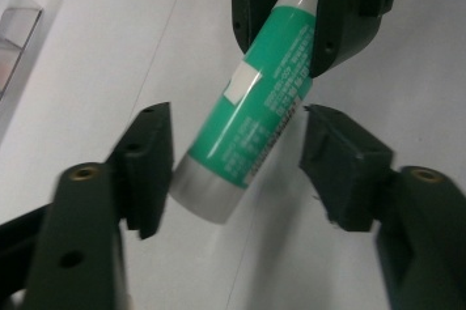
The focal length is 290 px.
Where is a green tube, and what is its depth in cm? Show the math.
Pixel: (257, 114)
Edge pixels: (227, 87), (287, 124)
Span in pixels = sqrt((287 - 227)**2 + (124 - 87)**2) = 70 px
Actual span ~ 2.3 cm
Depth = focal length * actual span / span in pixels = 290 * 2.3 / 70 = 9.5 cm
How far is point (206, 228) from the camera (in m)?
0.14
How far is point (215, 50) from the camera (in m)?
0.16
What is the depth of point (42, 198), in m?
0.19
